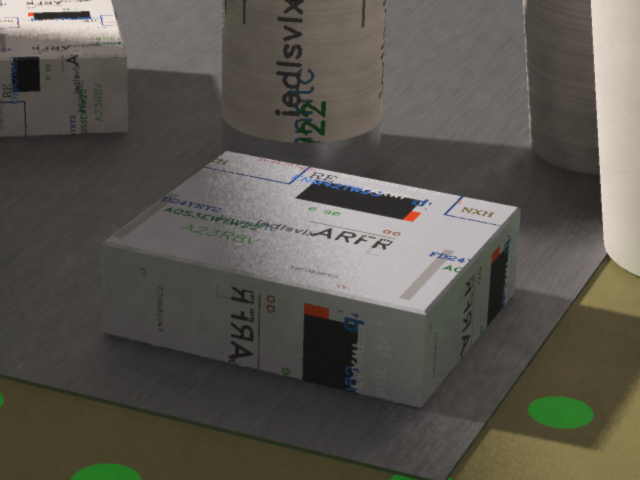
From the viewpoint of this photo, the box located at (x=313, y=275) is 50.3 cm away.
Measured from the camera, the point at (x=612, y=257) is 58.4 cm away.
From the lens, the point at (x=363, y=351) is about 49.7 cm away.
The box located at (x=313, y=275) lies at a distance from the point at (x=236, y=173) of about 7.1 cm.
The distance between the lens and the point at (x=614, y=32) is 54.5 cm.
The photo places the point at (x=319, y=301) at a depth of 49.7 cm.
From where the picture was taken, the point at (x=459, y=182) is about 63.6 cm away.
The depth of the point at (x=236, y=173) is 56.4 cm.
